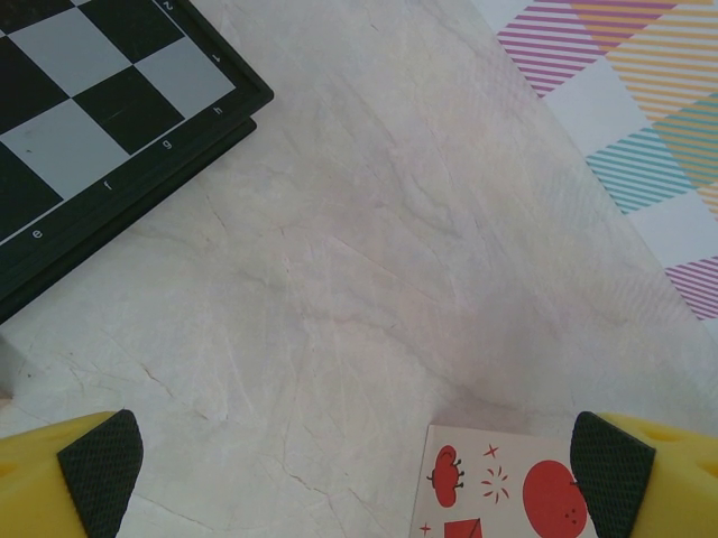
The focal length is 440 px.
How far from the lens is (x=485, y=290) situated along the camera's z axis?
15.28 inches

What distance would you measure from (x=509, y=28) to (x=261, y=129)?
32.8 centimetres

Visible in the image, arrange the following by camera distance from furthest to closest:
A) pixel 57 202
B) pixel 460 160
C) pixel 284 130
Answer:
pixel 460 160
pixel 284 130
pixel 57 202

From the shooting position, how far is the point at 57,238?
0.676 feet

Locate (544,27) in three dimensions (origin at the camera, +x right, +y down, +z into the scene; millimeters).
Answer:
(201, -254, 456)

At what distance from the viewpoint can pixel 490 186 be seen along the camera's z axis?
0.425m

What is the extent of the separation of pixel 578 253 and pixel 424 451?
28.2cm

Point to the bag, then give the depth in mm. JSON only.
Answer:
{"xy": [505, 493], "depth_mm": 248}

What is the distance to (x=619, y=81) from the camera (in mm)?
445

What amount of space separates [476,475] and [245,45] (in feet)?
1.119

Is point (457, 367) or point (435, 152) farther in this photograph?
point (435, 152)

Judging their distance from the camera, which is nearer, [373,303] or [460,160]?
[373,303]

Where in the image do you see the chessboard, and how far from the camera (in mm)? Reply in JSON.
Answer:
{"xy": [90, 123], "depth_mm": 224}

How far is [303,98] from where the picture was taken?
0.344 meters

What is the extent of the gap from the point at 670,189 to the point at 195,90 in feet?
1.629

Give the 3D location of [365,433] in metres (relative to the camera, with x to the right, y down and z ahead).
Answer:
(0.009, 0.111, 0.301)

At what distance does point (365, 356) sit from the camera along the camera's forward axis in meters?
0.315

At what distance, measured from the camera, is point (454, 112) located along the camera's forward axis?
1.398 feet

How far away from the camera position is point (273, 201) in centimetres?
31.0
